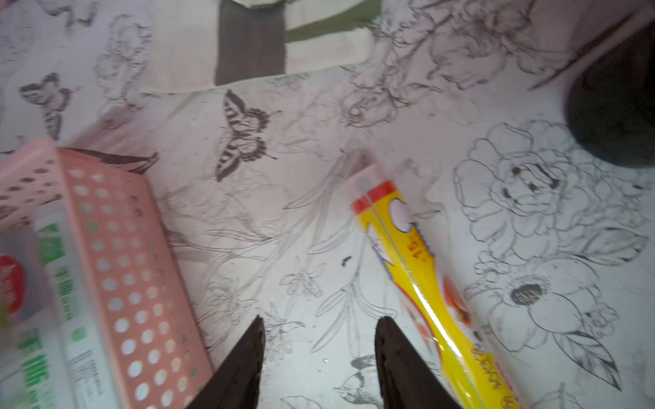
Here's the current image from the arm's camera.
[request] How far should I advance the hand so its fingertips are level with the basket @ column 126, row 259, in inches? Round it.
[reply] Approx. 3 in
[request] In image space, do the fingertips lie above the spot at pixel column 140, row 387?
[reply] Yes
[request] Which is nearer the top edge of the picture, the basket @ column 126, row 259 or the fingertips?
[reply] The basket @ column 126, row 259
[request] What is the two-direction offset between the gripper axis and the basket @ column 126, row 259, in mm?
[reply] Left: 162 mm and down: 37 mm
